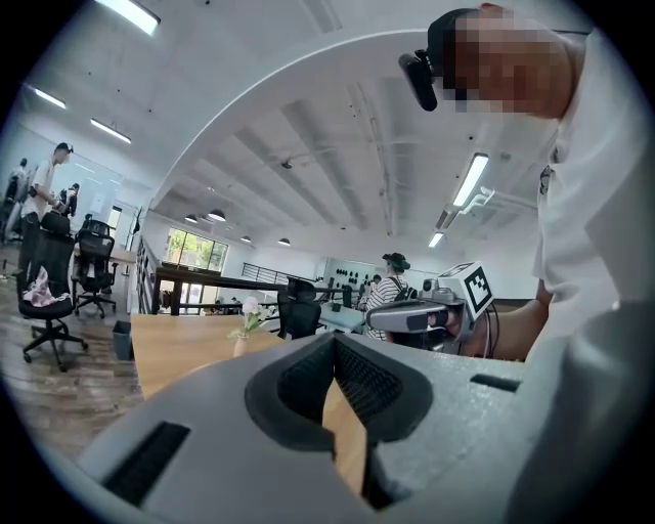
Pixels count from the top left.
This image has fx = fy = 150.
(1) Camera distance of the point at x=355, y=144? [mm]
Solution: 2426 mm
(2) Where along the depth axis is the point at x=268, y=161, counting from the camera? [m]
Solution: 3.220 m
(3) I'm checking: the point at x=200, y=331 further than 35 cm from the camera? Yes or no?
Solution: yes
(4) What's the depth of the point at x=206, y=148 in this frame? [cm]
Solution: 277.3 cm
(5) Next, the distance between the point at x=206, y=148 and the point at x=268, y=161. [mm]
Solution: 1742 mm
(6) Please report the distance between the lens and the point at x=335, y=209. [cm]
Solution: 526.8 cm
